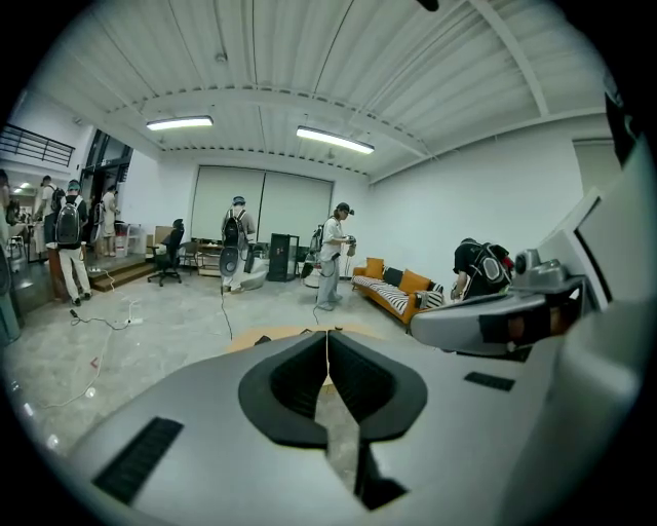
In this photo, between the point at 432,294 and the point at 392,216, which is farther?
the point at 392,216

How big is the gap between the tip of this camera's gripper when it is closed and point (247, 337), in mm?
925

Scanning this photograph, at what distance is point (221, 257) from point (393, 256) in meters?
3.086

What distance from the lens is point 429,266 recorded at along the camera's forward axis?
7.204ft

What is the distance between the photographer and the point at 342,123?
6.195 feet

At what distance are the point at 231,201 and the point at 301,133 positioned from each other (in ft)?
7.926

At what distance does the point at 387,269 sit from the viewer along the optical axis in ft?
10.020

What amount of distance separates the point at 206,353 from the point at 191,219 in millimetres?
3369

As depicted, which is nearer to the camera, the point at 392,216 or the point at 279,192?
the point at 392,216

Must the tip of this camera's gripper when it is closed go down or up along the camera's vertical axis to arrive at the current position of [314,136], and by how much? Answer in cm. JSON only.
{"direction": "up", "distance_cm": 173.4}

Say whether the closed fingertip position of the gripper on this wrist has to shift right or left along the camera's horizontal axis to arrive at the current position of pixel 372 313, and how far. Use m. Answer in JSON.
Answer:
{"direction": "right", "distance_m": 0.707}

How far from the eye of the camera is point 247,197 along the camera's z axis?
331.1 cm

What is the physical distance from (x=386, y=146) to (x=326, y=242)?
209.4cm

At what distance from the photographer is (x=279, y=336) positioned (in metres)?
0.862

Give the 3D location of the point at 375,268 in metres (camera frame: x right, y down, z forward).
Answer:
(1.026, 0.202, 3.159)

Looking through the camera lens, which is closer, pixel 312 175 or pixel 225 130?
pixel 225 130

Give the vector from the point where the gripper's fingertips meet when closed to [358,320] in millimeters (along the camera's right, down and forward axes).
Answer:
(446, 799, 1945)

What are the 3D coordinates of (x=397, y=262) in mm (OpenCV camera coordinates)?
(1407, 68, 2888)

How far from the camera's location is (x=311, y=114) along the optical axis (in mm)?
1740

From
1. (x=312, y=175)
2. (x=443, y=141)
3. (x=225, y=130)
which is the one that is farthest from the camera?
(x=312, y=175)

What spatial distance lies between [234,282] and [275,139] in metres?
2.744

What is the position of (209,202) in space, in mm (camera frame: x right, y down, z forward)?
(-2731, -1321, 3032)

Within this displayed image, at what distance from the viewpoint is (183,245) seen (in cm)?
272.9

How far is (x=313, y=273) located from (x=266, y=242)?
1445mm

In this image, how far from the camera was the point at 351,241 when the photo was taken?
211.6cm

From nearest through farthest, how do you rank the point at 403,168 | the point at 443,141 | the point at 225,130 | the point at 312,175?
1. the point at 443,141
2. the point at 225,130
3. the point at 403,168
4. the point at 312,175

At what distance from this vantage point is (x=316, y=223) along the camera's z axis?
392.7 centimetres
